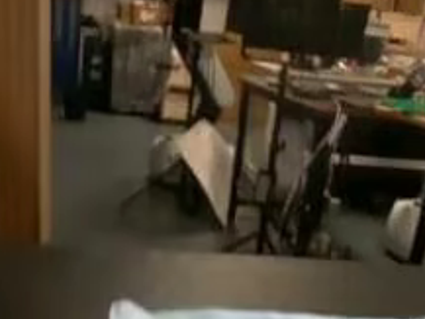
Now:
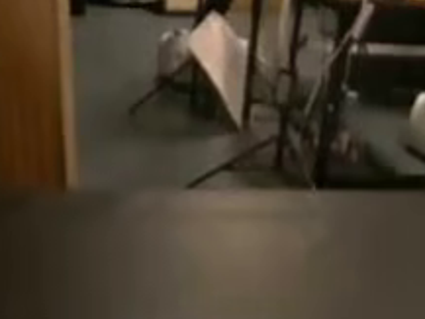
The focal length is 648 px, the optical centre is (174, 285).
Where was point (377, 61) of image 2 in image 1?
[359, 172]
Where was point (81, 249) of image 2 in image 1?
[28, 291]
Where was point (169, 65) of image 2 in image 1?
[160, 167]
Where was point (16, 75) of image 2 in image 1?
[1, 156]
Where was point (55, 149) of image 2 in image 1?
[31, 224]
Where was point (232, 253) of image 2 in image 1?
[167, 301]
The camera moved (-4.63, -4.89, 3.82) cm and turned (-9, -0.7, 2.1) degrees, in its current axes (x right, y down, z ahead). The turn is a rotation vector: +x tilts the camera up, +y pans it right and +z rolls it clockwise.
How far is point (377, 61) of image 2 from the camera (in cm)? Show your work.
In image 1: (359, 172)
Lens distortion: small
With the camera's turn undone = (359, 172) rotated by (9, 0.7, -2.1) degrees = (369, 55)
Disparity in x = 369 − 377 = -8 px, too small to triangulate
Depth by eye ≈ 374.7 cm
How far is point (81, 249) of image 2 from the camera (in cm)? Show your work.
In image 1: (28, 291)
Lens distortion: small
With the camera's turn undone = (28, 291) rotated by (9, 0.7, -2.1) degrees = (33, 194)
Disparity in y = 194 − 249 = -55 px
Pixels from centre = 194 − 285 = -91 px
Depth = (focal length × move down − pixels from centre × move ahead) ÷ disparity = (648 × (-4.89) − (-91) × 3.82) ÷ (-55) = (-3168.72 − (-347.62)) ÷ (-55) = -2821.1 ÷ (-55) = 51.3 cm
